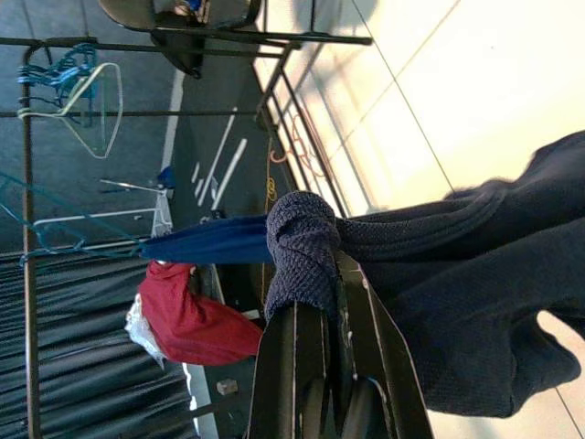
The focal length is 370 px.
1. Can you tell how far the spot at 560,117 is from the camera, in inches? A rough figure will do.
Around 28 in.
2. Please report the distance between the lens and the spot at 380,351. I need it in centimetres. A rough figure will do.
The camera is 7 cm from the spot at 380,351.
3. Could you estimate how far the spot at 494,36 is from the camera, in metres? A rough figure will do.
About 0.80 m.
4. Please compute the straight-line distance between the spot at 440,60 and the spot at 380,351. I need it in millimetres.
Looks like 1001 mm.
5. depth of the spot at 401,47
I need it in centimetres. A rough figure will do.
Looks like 101 cm.
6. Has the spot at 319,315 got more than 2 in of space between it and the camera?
yes
